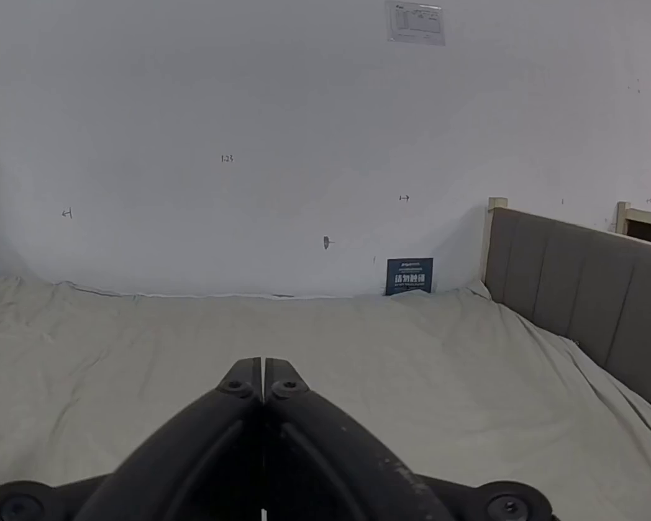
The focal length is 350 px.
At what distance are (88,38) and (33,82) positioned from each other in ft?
0.977

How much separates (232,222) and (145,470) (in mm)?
1138

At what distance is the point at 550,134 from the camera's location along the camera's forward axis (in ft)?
3.925

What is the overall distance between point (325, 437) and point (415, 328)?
2.978 ft

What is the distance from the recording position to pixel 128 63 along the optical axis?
0.958 metres

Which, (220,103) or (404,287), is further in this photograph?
(404,287)

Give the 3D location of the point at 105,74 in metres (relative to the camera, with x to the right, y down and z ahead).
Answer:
(-0.768, -0.649, 0.956)

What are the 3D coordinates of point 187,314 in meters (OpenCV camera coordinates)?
(-0.393, 0.165, 0.962)

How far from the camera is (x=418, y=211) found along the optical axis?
1.210m

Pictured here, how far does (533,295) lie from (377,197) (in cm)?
59.5

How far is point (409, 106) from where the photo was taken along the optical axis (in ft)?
3.658

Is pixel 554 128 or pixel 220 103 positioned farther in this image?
pixel 554 128

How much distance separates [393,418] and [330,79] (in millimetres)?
997

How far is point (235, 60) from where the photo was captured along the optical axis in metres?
1.009

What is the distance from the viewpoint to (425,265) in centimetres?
126.1

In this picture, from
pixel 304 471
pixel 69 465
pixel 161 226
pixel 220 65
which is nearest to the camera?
pixel 304 471

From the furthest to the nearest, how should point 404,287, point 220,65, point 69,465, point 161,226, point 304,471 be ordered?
point 404,287 > point 161,226 > point 220,65 > point 69,465 > point 304,471

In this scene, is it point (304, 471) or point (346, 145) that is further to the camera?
point (346, 145)

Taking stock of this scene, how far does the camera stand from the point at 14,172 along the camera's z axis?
0.993m

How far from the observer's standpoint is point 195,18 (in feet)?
3.111

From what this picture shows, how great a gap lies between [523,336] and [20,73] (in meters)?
1.933

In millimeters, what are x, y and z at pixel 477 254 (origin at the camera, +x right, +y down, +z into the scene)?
(570, -8, 1262)

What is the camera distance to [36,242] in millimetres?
1076
